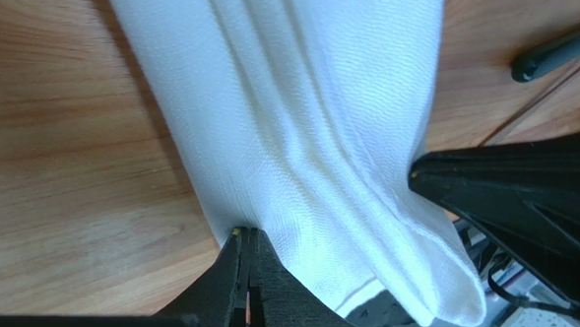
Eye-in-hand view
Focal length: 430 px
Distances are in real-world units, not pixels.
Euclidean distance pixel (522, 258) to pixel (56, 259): 16 cm.
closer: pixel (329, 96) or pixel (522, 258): Pixel (329, 96).
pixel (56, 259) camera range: 11 cm.
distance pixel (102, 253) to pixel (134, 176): 3 cm.
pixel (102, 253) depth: 12 cm.
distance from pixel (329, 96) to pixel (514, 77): 14 cm.
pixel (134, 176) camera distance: 12 cm.
